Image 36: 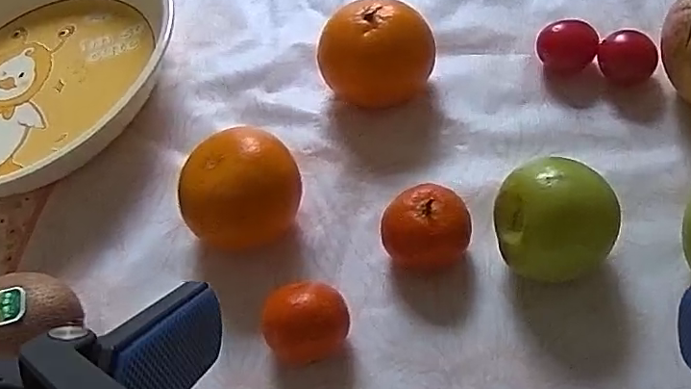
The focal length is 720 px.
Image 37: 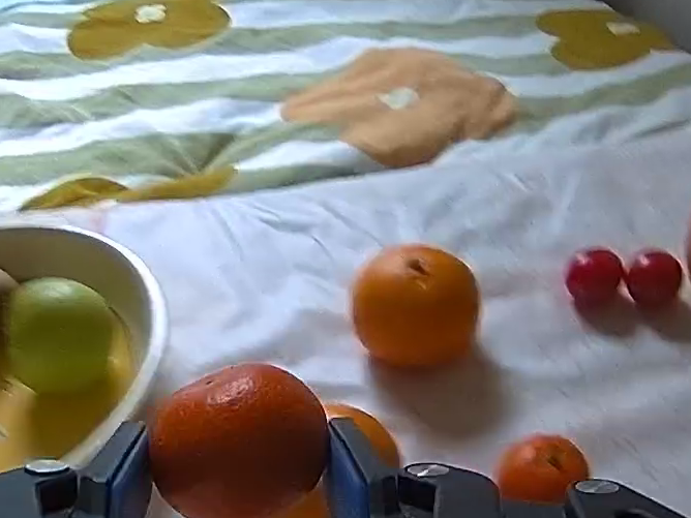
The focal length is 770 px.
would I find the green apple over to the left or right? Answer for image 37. left
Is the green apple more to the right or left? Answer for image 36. right
